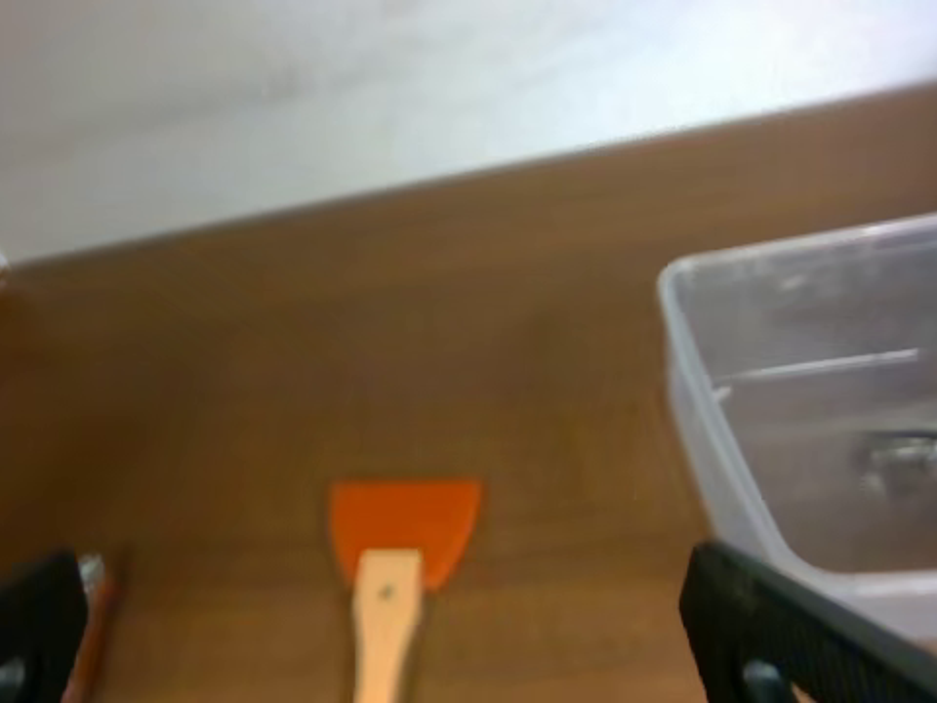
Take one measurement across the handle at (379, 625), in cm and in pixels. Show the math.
True span ~ 3.2 cm
Endpoints: (356, 625), (416, 625)
Span in pixels = 416 - 356 = 60 px
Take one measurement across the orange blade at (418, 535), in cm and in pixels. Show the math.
True span ~ 8.4 cm
Endpoints: (332, 535), (469, 535)
Span in pixels = 469 - 332 = 137 px
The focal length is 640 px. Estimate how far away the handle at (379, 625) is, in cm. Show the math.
Depth = focal length * true span / span in pixels = 640 * 3.2 / 60 = 34.1 cm
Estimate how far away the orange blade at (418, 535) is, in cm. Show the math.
Depth = focal length * true span / span in pixels = 640 * 8.4 / 137 = 39.2 cm
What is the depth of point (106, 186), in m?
0.657
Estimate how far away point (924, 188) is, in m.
0.473
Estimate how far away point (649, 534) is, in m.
0.348
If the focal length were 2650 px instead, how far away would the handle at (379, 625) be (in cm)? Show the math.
Depth = focal length * true span / span in pixels = 2650 * 3.2 / 60 = 141.3 cm
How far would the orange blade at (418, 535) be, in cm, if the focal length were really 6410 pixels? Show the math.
Depth = focal length * true span / span in pixels = 6410 * 8.4 / 137 = 393.0 cm
